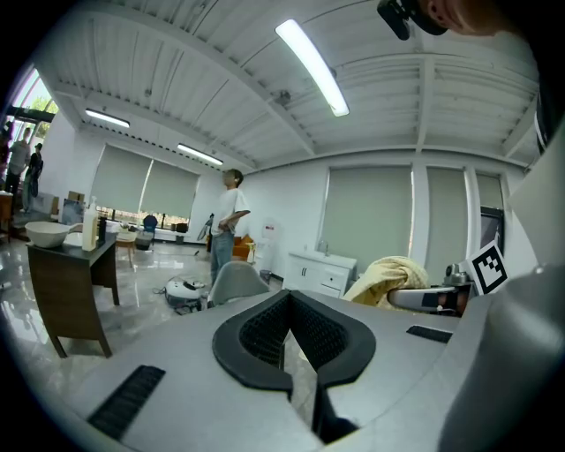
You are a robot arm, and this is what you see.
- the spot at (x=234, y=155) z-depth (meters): 3.1
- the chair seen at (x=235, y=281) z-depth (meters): 0.9
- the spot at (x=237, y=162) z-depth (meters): 3.8
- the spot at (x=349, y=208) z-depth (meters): 2.3
